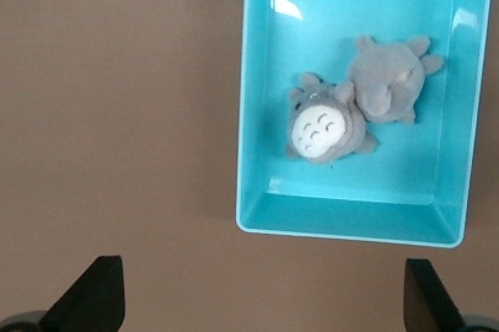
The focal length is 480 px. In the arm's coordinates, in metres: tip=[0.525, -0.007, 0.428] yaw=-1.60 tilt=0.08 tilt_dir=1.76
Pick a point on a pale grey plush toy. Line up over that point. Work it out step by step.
Pale grey plush toy: pixel (390, 73)
Where the gripper would land: (309, 127)
Gap right in the image ~ 0.088 m
Gap up in the image ~ 0.059 m
Image right, in the arm's axes = (cos(yaw), sin(yaw)) = (cos(-1.60), sin(-1.60)) = (-0.029, -1.000)
Image up, in the arm's axes = (-sin(yaw), cos(yaw)) = (1.000, -0.029)
Move = gap right * image right + gap up * image up = 0.088 * (-0.029, -1.000) + 0.059 * (1.000, -0.029) = (0.056, -0.090) m
Goal = tip + move = (0.525, -0.007) + (0.056, -0.090) = (0.581, -0.097) m
Length of the move = sqrt(0.056**2 + (-0.090)**2) = 0.106 m
Lined up before the move (within 0.02 m)? 0.106 >= 0.02, so no
